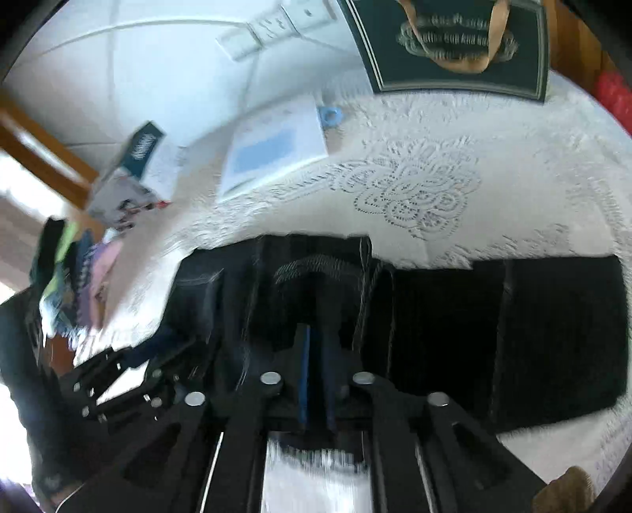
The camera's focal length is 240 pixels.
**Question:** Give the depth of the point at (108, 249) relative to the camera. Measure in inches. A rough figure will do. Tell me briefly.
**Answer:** Approximately 16in.

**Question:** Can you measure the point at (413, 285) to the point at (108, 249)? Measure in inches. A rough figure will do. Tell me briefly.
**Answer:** Around 24in, point to point.

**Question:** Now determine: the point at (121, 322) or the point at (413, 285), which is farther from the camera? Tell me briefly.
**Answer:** The point at (121, 322) sits farther back.

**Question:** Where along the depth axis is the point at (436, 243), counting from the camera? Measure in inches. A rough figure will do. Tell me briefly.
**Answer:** The point at (436, 243) sits about 7in away.

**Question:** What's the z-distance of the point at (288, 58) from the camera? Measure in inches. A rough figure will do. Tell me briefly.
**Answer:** Roughly 17in.

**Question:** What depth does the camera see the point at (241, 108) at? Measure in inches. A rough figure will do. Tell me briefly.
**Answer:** Estimated at 21in.

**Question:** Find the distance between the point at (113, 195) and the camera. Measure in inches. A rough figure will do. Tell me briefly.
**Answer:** About 13in from the camera.

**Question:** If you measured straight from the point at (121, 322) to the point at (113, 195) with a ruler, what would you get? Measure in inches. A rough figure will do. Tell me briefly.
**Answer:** Approximately 9in.

